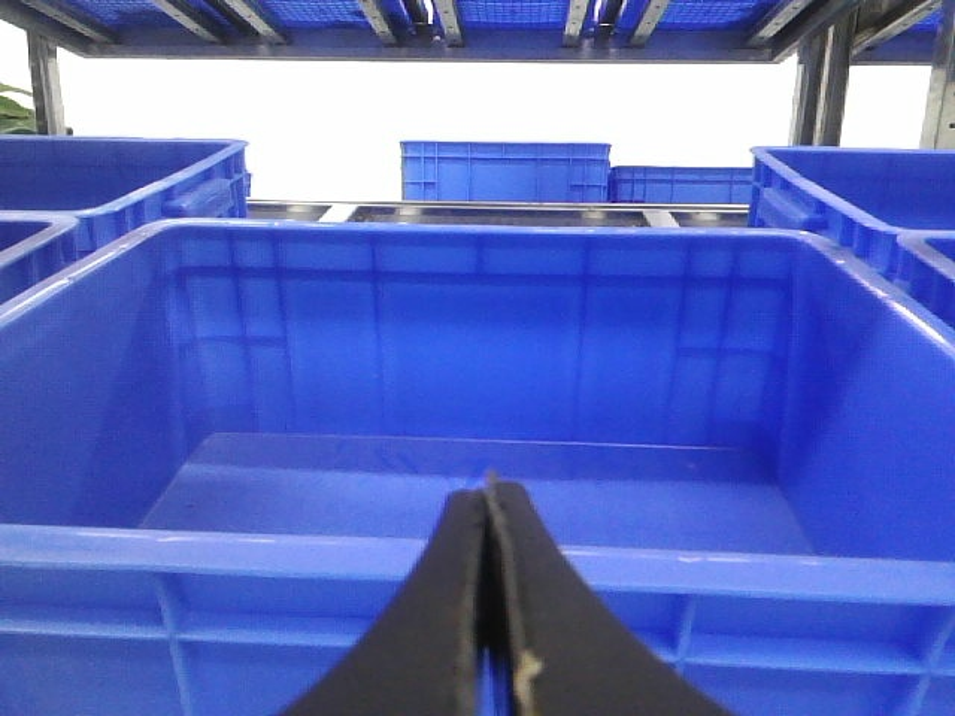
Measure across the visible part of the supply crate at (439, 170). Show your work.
Physical size ≈ 41.8 cm
Opposite edges: (403, 171), (607, 173)
Apparent size = √((607 - 403)² + (173 - 171)²) = 204 px
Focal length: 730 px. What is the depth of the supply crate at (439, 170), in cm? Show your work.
Depth = focal length × physical size / apparent size = 730 × 41.8 / 204 = 149.6 cm
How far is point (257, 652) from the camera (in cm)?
20.6
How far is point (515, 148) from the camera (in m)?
1.495
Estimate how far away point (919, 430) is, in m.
0.325
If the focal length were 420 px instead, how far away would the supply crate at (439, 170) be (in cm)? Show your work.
Depth = focal length × physical size / apparent size = 420 × 41.8 / 204 = 86.1 cm
